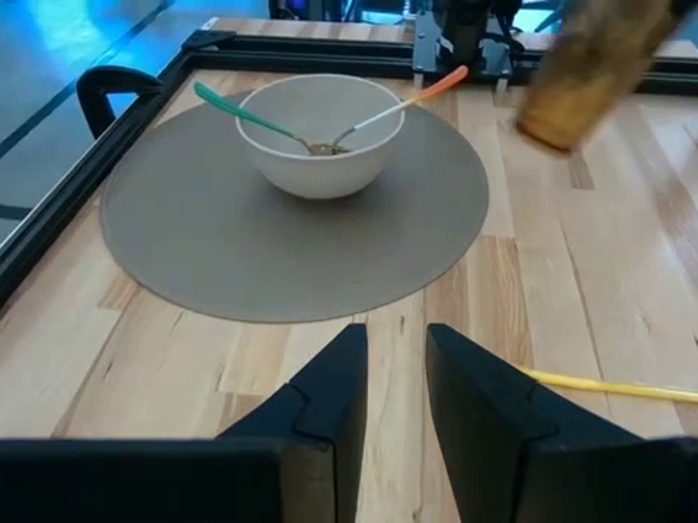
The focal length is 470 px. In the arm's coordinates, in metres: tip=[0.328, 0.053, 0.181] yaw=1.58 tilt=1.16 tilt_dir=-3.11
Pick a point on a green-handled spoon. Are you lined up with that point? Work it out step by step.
Green-handled spoon: at (245, 115)
Where the gripper would land, going straight down: below the picture
Error right in the picture ≈ -0.117 m
Error up in the picture ≈ 0.331 m
Picture right, in the arm's axes = (cos(yaw), sin(yaw)) = (cos(1.58), sin(1.58)) = (-0.009, 1.000)
Picture up, in the arm's axes = (-sin(yaw), cos(yaw)) = (-1.000, -0.009)
Move = error right · picture right + error up · picture up = -0.117 · (-0.009, 1.000) + 0.331 · (-1.000, -0.009) = (-0.330, -0.120) m
Goal = tip + move = (0.328, 0.053) + (-0.330, -0.120) = (-0.002, -0.067) m
Distance to move = √((-0.330)² + (-0.120)²) = 0.351 m
Lined up (within 0.02 m)? 0.351 ≥ 0.02, so no
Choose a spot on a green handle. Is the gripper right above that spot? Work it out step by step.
Green handle: at (202, 89)
Where the gripper would land, going straight down: below the picture
Error right in the picture ≈ -0.153 m
Error up in the picture ≈ 0.343 m
Picture right, in the arm's axes = (cos(yaw), sin(yaw)) = (cos(1.58), sin(1.58)) = (-0.009, 1.000)
Picture up, in the arm's axes = (-sin(yaw), cos(yaw)) = (-1.000, -0.009)
Move = error right · picture right + error up · picture up = -0.153 · (-0.009, 1.000) + 0.343 · (-1.000, -0.009) = (-0.342, -0.156) m
Goal = tip + move = (0.328, 0.053) + (-0.342, -0.156) = (-0.014, -0.103) m
Distance to move = √((-0.342)² + (-0.156)²) = 0.376 m
Lined up (within 0.02 m)? 0.376 ≥ 0.02, so no
